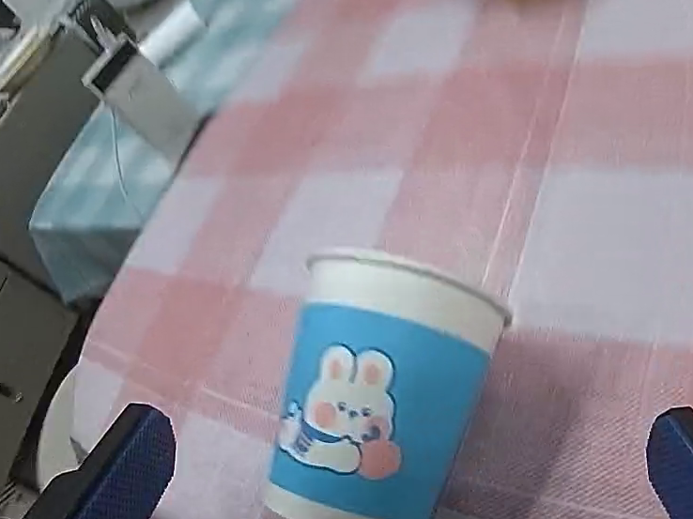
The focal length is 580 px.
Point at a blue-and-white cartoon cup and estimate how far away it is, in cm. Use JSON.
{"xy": [396, 341], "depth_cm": 15.4}
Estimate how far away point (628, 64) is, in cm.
26.5
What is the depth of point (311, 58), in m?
0.419
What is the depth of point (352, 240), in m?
0.288
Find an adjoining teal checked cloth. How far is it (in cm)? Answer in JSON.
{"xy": [110, 179], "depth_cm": 72.3}
